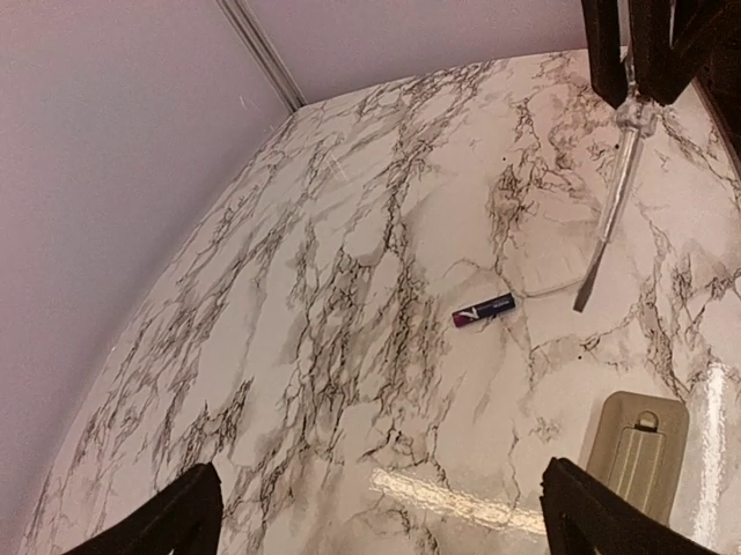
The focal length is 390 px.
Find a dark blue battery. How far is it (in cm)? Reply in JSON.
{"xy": [485, 310], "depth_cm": 25.4}
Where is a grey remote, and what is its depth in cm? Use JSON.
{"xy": [637, 457], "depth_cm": 14.3}
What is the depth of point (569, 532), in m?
0.077
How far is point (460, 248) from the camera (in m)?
0.310
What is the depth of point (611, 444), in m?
0.154
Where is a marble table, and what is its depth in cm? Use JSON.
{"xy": [290, 348], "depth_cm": 32.2}
